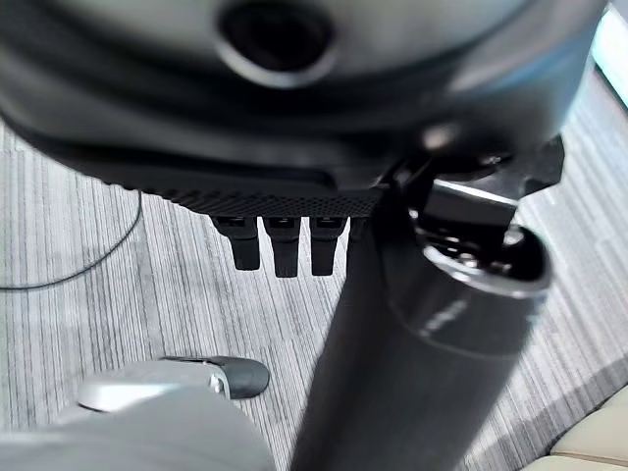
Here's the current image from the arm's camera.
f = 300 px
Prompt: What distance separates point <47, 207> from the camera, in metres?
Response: 0.564m

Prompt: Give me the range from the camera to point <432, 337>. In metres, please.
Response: 0.061m

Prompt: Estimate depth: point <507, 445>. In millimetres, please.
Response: 577mm

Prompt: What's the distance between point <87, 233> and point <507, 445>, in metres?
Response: 0.906m

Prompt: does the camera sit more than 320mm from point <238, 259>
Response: no

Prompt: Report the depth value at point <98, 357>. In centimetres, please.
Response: 51.1cm

